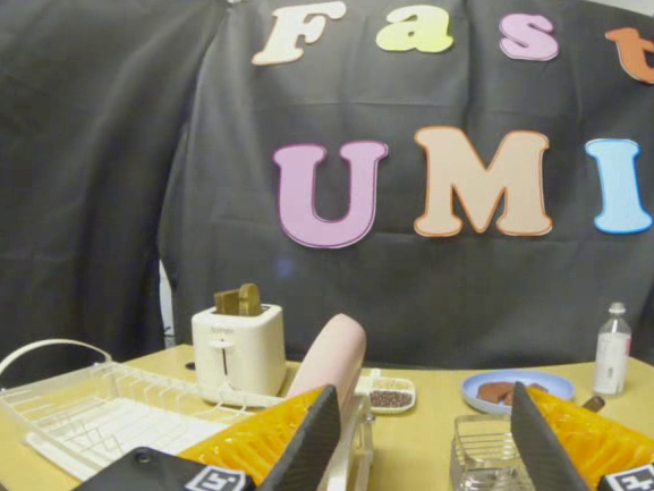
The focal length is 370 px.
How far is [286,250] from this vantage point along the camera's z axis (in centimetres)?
99.1

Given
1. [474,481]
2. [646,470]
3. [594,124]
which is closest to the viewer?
[646,470]

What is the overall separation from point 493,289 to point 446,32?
0.939 meters

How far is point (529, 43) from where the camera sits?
0.920m

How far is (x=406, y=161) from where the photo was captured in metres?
0.954

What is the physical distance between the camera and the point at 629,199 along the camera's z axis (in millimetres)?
815

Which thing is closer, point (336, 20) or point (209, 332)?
point (209, 332)

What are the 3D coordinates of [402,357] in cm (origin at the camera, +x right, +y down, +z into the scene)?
(18.9, 34.5, 93.6)

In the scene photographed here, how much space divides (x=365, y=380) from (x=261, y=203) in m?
0.577

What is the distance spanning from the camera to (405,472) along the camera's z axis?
364 mm

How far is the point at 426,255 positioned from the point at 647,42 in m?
1.331

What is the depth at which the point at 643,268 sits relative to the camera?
76.8 centimetres

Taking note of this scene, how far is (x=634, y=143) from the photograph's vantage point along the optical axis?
0.822 meters

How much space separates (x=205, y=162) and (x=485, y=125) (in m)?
0.798

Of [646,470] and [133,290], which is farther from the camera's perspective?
[133,290]

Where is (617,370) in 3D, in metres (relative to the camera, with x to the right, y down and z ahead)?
(0.504, 0.270, 0.482)

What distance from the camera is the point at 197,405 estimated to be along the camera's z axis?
1.771 ft

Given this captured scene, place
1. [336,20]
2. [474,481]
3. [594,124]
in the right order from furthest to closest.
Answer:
[336,20]
[594,124]
[474,481]

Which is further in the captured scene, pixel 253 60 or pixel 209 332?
pixel 253 60

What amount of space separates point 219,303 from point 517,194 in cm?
79.8

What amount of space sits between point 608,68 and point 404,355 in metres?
1.272

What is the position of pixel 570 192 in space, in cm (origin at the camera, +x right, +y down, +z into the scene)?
(66.9, -17.9, 86.4)

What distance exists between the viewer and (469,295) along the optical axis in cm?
90.8
